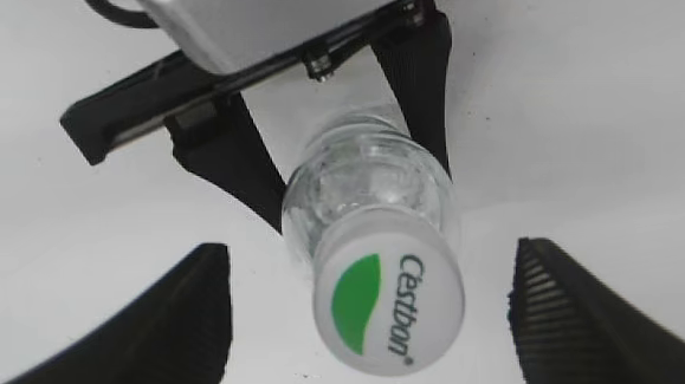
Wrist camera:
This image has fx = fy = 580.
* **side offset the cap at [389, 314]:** Right: 0.3 cm
